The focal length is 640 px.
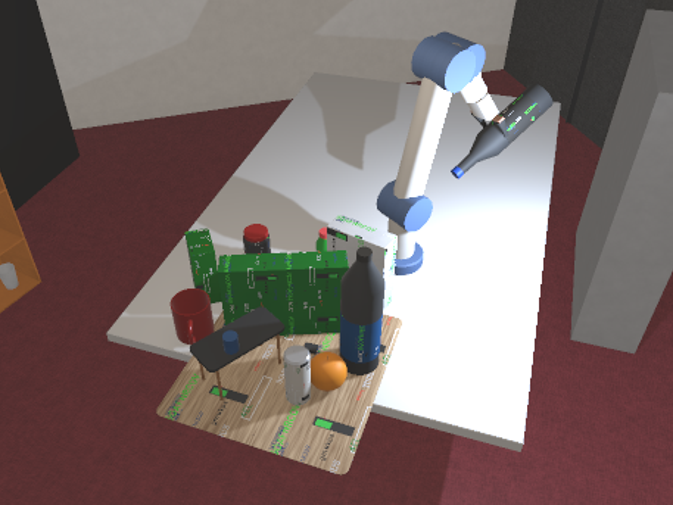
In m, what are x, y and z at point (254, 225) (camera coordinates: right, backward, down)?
(-0.211, -1.638, -0.067)

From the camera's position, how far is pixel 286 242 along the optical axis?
1761 mm

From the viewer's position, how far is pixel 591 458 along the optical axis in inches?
91.93

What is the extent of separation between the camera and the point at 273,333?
1344 millimetres

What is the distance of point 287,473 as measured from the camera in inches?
88.88

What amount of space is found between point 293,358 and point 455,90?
66.8 cm

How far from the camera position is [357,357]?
4.479 ft

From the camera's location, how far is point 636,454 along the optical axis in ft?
7.72

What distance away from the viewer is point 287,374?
4.197ft

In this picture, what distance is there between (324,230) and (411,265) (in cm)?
24.1

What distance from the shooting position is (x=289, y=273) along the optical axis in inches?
53.91

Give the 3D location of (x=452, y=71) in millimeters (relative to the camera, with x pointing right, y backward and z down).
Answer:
(242, -1369, -378)

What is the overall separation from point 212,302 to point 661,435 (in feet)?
5.91

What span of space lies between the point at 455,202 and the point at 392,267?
0.50 meters

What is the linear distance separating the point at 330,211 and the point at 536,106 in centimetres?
61.5

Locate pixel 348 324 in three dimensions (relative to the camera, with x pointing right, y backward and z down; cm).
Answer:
(2.4, -131.7, 14.8)

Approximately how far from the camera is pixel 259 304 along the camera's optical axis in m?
1.42

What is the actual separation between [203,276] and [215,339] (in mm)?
228
